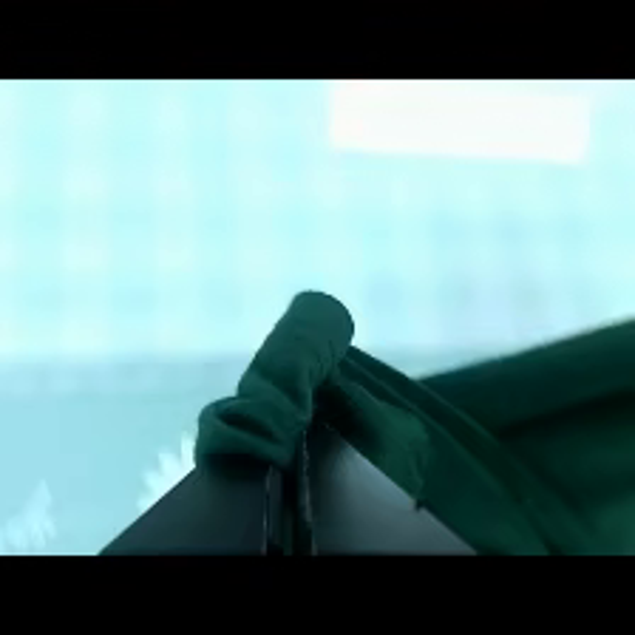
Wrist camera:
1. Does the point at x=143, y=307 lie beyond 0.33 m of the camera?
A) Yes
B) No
A
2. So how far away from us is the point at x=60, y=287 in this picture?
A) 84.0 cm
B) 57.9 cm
B
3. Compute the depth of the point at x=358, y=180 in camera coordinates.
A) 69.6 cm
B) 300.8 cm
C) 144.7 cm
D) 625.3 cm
A
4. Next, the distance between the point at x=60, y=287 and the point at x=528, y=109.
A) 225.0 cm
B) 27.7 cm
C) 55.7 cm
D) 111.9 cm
C
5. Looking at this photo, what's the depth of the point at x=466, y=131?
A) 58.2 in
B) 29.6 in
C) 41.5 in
B
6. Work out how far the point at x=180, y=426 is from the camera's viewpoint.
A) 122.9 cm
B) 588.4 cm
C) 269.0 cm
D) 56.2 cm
D
